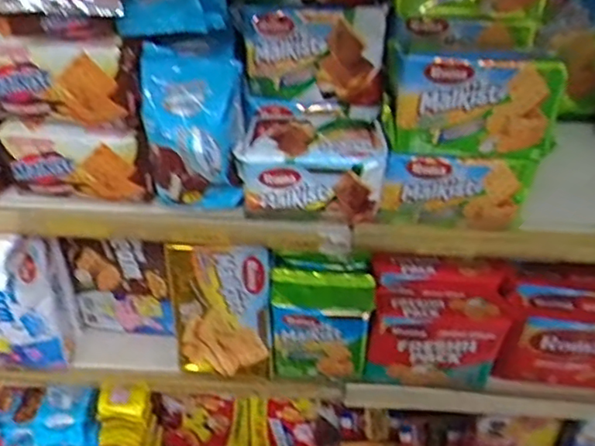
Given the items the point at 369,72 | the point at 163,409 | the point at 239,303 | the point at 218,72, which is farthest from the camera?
the point at 163,409

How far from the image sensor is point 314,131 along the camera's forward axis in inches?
19.53

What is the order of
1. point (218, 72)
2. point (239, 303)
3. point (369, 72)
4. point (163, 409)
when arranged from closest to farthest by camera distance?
1. point (218, 72)
2. point (369, 72)
3. point (239, 303)
4. point (163, 409)

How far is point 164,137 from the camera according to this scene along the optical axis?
457mm

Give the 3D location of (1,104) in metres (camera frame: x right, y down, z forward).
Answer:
(-0.233, -0.094, 0.474)

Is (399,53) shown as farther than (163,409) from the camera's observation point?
No

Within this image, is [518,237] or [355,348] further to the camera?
[355,348]

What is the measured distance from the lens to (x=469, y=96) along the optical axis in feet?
1.48

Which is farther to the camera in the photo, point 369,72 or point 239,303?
point 239,303

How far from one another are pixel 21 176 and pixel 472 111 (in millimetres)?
373

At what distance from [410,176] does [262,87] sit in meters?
0.15

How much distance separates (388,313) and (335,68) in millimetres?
258

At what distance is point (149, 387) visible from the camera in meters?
0.70

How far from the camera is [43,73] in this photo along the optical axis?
451 mm

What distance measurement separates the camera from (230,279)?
61.3 centimetres

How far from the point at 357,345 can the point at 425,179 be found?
23.5 centimetres

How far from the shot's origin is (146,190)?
0.51 m

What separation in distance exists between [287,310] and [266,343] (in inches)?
2.30

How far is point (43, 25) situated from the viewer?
42.0cm

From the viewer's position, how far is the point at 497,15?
500 millimetres

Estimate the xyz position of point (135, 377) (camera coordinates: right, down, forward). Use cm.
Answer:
(-18.5, 17.7, 68.7)

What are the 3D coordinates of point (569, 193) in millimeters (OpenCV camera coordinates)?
(272, -30, 600)

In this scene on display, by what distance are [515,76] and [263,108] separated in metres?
0.20
